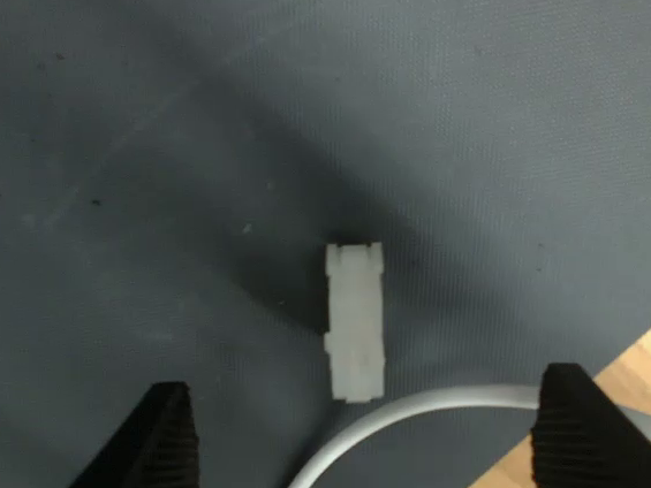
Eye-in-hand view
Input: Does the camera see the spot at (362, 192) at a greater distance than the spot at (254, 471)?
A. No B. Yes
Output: A. No
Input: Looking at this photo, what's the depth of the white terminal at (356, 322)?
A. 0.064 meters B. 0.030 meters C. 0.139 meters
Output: C. 0.139 meters
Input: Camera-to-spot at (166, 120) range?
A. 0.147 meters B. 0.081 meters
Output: A. 0.147 meters
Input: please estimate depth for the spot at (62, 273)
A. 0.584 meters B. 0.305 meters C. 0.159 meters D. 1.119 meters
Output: C. 0.159 meters
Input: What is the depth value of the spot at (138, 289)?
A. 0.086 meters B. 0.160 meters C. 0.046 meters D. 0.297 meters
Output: B. 0.160 meters
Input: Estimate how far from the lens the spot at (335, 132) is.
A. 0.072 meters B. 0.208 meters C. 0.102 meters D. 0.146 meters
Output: D. 0.146 meters
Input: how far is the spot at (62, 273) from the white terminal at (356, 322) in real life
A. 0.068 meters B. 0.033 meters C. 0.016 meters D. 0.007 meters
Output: A. 0.068 meters
